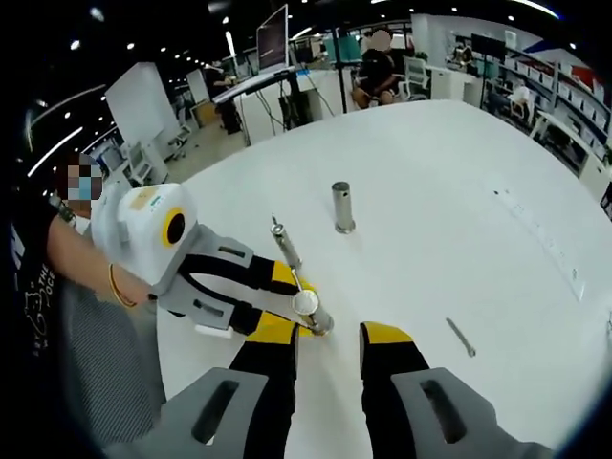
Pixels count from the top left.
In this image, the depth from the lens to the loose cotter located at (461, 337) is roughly 143 millimeters.
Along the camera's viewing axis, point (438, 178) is 289 millimeters out.
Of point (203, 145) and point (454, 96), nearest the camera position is point (454, 96).
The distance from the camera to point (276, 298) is 210 millimeters.
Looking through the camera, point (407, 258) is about 213 millimeters away.
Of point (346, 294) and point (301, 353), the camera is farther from point (346, 294).
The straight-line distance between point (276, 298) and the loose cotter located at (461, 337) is 199 millimeters.
